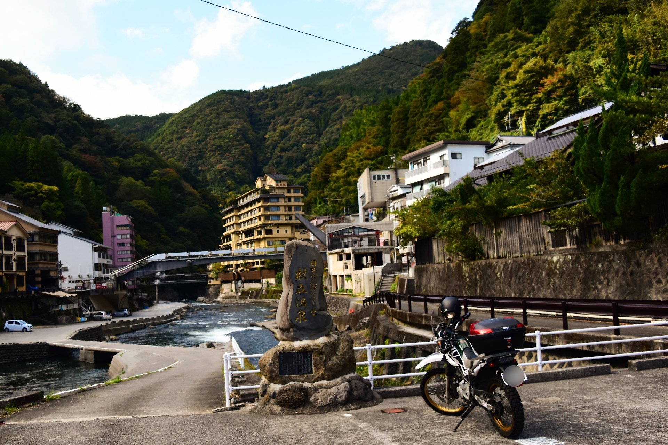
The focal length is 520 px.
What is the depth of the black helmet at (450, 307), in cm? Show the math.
Edge pixels: (450, 296), (450, 319)
Physical size ≈ 30.7 cm
Apparent size = 319 − 296 = 23 px
Depth = focal length × physical size / apparent size = 520 × 30.7 / 23 = 694.1 cm
